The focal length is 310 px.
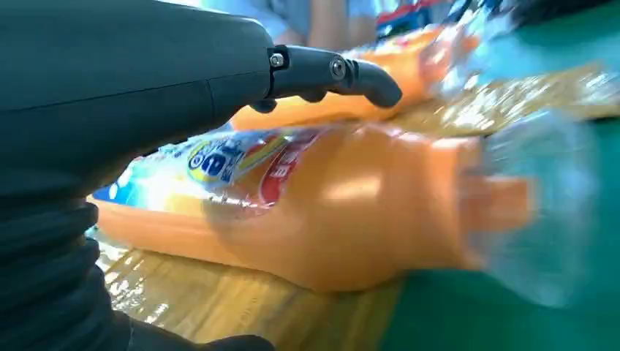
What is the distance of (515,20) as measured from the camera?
1.815 ft
